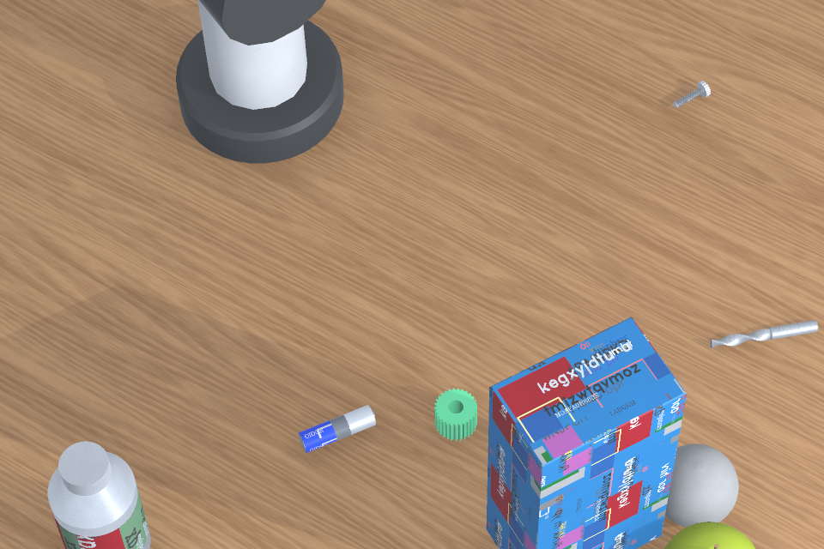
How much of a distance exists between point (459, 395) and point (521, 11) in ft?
1.128

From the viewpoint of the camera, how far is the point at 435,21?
1.612m

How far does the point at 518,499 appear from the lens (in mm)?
1278

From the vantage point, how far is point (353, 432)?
141.7 cm

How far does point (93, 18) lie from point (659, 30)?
0.423 m

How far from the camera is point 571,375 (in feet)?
4.041

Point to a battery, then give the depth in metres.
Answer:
(336,428), 1.412 metres

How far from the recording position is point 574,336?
4.795ft

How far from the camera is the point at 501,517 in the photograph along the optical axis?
1.335 metres

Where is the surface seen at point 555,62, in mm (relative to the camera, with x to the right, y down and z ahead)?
(106, -156, 1588)

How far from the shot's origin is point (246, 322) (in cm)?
147.3

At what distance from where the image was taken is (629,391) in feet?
4.020

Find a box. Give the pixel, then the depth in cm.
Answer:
[584, 446], 120.9 cm

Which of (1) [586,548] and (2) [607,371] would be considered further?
(1) [586,548]

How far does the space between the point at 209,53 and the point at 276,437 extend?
279mm

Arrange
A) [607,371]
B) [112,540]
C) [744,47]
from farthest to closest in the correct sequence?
1. [744,47]
2. [112,540]
3. [607,371]

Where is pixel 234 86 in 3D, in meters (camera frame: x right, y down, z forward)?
(-0.124, -0.131, 1.509)

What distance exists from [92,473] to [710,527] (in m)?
0.377

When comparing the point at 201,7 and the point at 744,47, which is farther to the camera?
the point at 744,47
